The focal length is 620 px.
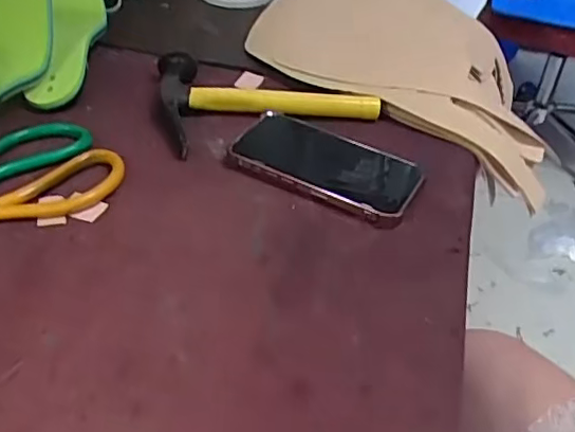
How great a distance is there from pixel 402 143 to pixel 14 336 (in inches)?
13.07

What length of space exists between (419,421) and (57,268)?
24.7 cm

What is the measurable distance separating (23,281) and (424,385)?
0.842ft

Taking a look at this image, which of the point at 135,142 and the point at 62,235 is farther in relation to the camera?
the point at 135,142

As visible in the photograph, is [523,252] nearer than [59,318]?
No

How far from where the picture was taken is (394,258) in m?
0.432

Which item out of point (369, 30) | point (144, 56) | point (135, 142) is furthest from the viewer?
point (369, 30)

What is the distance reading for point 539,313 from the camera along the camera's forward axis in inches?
51.08

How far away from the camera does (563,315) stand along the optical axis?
1292 millimetres

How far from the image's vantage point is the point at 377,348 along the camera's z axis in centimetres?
37.7

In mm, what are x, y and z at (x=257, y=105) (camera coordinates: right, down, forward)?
(-26, -96, 543)

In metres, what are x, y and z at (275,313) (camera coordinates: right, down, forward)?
(-0.008, 0.062, 0.394)

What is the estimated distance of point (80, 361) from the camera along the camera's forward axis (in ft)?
1.181

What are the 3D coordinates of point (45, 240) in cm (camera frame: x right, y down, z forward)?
(-16.4, 1.7, 42.6)

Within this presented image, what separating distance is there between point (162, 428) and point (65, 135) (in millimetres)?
270

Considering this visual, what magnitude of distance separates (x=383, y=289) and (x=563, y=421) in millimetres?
186

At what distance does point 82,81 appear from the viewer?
1.815 feet

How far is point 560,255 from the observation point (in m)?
1.420

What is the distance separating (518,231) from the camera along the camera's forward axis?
142.1 cm

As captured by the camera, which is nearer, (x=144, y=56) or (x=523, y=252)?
(x=144, y=56)

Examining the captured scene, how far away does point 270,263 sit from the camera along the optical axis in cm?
42.2

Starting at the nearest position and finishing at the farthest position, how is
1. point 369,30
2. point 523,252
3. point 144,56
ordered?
1. point 144,56
2. point 369,30
3. point 523,252

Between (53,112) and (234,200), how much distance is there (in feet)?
0.615
